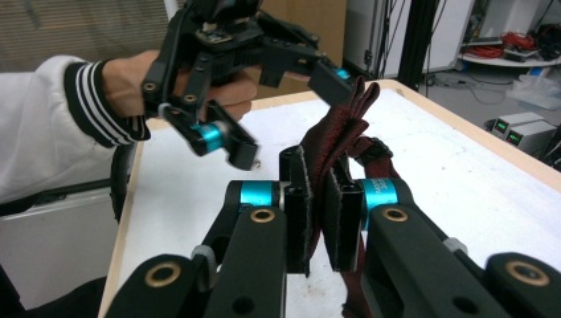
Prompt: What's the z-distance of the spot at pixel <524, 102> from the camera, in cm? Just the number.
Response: 199.7

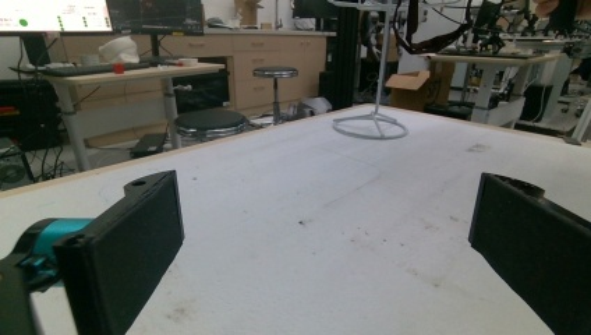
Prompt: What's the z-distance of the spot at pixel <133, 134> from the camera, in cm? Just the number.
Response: 237.5

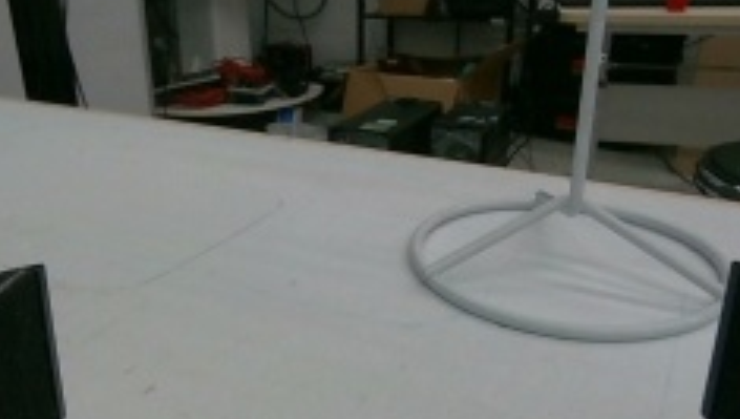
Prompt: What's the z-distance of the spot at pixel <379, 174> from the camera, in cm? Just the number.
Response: 43.0

